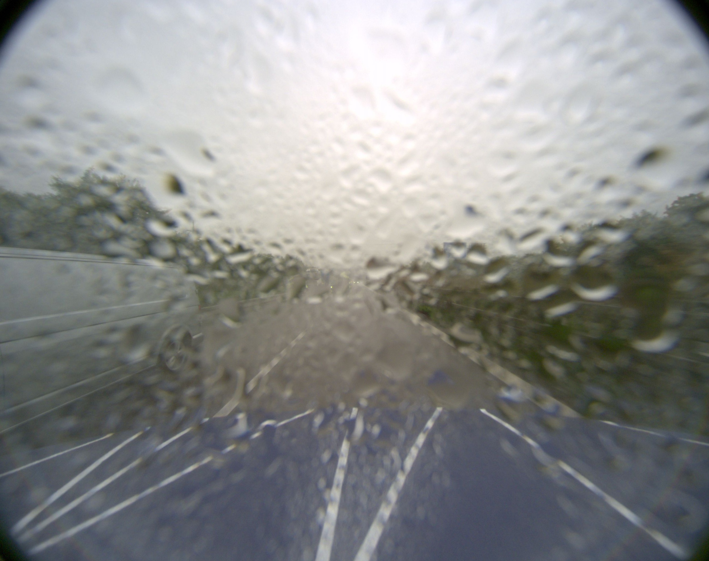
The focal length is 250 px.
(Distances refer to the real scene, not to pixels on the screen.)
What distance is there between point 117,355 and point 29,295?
3.51 feet

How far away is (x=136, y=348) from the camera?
3382mm

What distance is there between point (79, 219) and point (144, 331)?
24001 millimetres

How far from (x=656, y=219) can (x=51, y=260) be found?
5163 cm

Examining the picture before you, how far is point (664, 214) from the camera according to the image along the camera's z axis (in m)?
26.0

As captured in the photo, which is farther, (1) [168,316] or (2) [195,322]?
(2) [195,322]

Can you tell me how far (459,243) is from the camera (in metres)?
48.7

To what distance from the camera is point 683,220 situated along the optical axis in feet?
74.1

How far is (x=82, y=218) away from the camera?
18.7m

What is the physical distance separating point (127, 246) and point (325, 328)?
24.1 meters

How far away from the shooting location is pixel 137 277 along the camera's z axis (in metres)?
3.69

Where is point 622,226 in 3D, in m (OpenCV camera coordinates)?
(29.27, -6.23, 27.31)

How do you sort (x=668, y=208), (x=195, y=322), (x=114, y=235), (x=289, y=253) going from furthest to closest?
(x=289, y=253) > (x=668, y=208) > (x=114, y=235) > (x=195, y=322)

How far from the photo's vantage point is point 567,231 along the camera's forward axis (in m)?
37.6

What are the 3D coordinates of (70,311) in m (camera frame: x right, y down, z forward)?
(-3.10, 0.30, 2.71)

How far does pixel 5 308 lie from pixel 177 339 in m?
2.11

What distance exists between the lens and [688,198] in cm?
2334

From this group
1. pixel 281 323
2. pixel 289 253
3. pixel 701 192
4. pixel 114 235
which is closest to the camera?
pixel 281 323

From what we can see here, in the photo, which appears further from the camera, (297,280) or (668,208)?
(297,280)

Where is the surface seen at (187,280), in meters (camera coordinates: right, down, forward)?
(-3.22, -0.06, 4.77)

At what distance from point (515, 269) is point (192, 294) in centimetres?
5522

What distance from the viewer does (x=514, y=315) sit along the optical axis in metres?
7.56

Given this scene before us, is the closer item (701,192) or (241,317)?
(241,317)
